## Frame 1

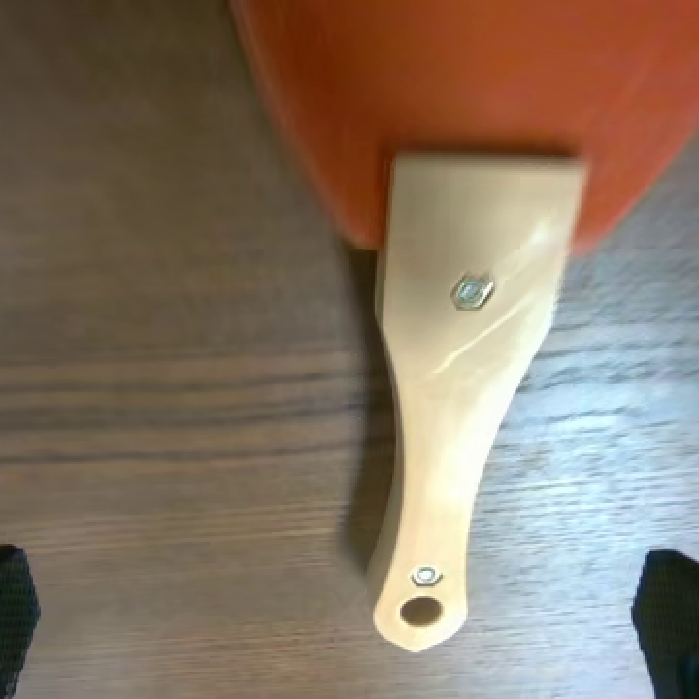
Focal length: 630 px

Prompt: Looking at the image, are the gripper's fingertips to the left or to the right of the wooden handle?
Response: left

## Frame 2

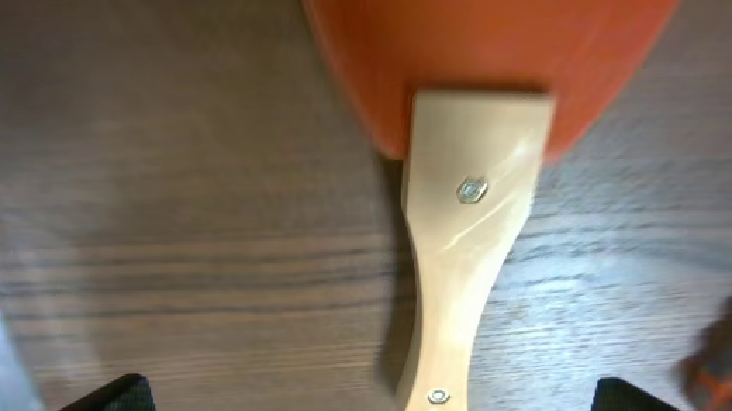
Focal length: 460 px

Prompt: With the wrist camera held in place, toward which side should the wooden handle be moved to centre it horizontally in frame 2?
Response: left

